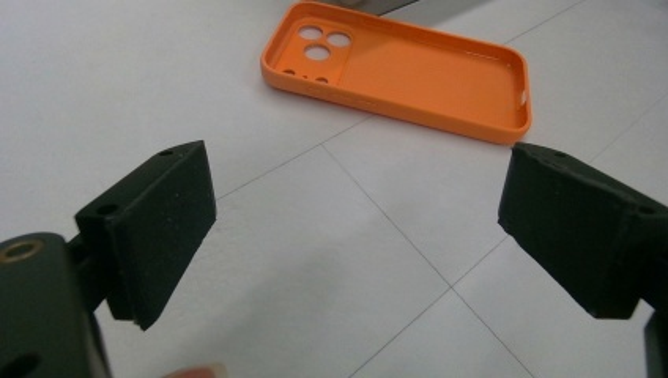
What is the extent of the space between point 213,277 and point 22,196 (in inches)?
3.81

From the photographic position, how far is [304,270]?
14.2 cm

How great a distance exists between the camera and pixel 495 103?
0.202 meters

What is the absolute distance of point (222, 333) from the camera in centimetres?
12.7

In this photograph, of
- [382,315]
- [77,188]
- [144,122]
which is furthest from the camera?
[144,122]

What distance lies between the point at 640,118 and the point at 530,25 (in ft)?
0.324

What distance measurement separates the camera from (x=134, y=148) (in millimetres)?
169

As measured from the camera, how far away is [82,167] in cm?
16.1

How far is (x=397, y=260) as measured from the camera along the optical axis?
0.148 m

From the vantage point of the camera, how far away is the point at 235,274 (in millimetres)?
139

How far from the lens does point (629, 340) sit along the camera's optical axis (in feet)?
0.447

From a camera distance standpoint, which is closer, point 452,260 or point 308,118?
point 452,260

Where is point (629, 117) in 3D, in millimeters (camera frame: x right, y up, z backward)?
(181, 44, -208)

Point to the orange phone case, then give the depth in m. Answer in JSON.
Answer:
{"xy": [405, 66], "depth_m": 0.212}

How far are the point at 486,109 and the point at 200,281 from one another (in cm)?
17.6

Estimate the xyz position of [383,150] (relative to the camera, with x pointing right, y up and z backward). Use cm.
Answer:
(2.6, 2.0, -18.0)

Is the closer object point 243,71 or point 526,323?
point 526,323

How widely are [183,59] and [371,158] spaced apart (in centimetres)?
13.1
